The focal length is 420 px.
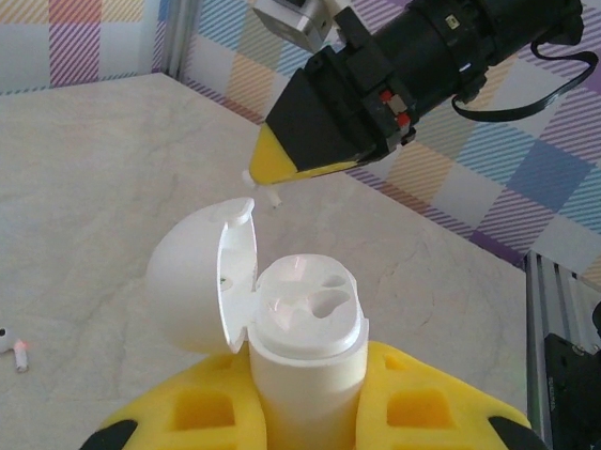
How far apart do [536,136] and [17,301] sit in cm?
66.6

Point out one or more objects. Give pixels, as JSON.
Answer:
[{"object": "held white earbud", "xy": [275, 198]}]

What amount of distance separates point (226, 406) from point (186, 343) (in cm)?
1.2

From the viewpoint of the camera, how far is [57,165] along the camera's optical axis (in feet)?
1.51

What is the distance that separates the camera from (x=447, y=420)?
63 mm

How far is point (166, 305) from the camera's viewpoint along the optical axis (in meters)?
0.07

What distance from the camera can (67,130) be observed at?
51.8cm

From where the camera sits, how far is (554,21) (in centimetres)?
22.0

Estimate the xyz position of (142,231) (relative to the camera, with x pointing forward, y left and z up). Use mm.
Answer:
(422, 158, -6)

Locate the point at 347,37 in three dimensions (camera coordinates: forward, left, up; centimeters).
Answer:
(20.5, -2.3, 9.3)

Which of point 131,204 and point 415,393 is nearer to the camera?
point 415,393

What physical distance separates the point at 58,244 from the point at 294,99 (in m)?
0.27

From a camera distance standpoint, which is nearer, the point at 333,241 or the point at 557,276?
the point at 333,241

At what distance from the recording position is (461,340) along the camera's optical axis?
1.471 ft

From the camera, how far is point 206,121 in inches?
26.27

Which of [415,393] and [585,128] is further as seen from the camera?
[585,128]

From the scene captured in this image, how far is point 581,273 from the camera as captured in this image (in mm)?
663

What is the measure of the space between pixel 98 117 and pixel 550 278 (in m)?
0.69
